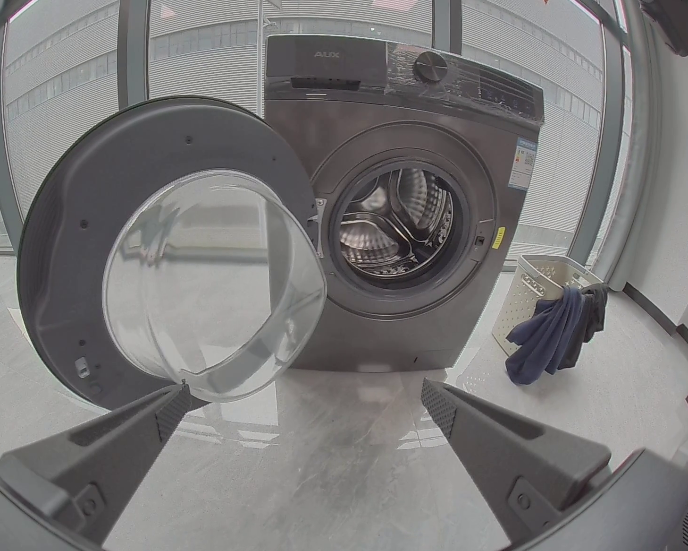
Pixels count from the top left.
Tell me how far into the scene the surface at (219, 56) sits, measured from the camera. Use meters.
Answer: Around 0.796 meters.
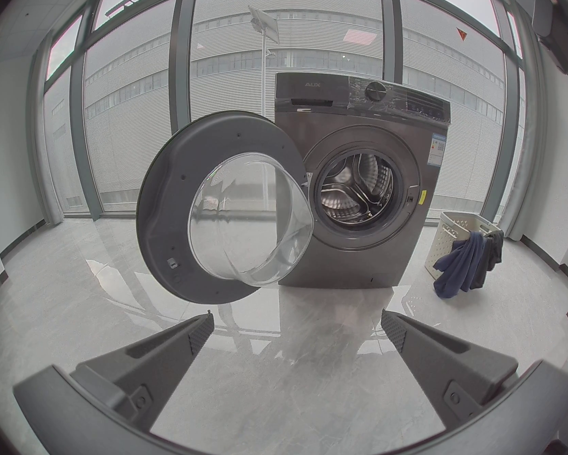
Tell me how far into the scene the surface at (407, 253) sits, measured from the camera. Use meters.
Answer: Around 0.665 meters.
